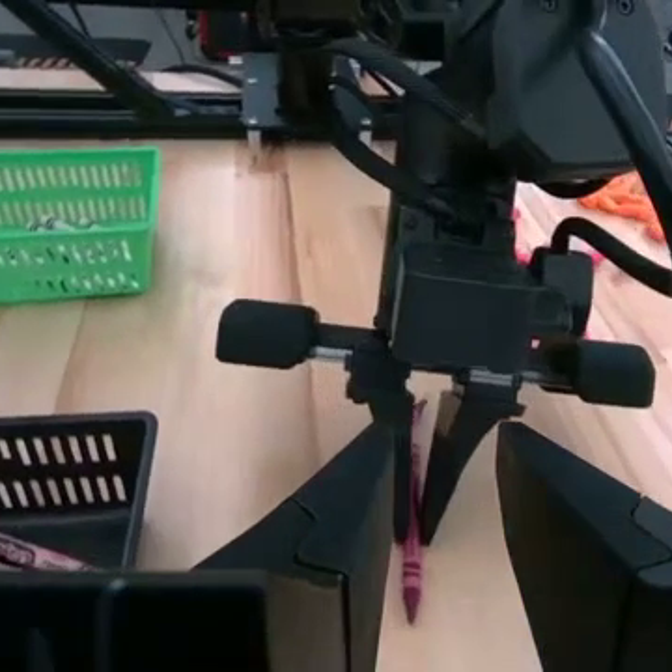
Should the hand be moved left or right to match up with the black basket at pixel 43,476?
I'm going with left.
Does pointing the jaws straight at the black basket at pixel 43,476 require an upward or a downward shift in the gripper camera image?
Down, in its own frame.
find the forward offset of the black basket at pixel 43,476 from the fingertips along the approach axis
Looks like 5.0 inches.
